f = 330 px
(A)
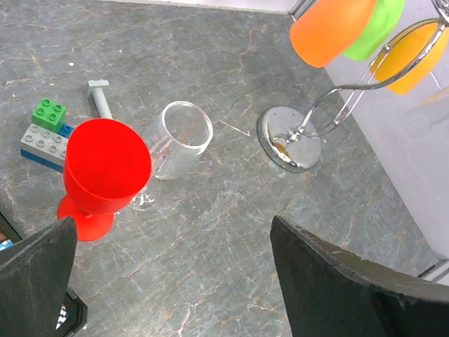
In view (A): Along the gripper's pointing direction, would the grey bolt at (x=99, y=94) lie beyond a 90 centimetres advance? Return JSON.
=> {"result": false}
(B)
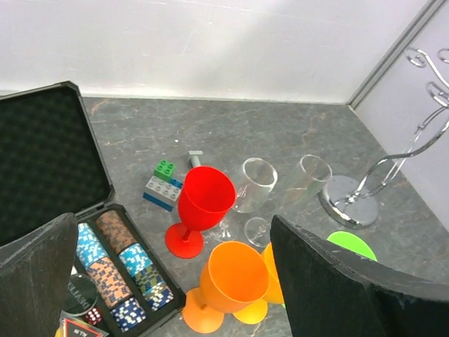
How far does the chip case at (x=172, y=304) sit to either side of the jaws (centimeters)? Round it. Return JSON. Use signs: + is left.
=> {"left_cm": 1}
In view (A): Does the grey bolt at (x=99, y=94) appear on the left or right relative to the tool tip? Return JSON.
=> {"result": "left"}
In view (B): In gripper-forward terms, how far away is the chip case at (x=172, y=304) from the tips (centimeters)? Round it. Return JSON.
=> {"result_cm": 9}
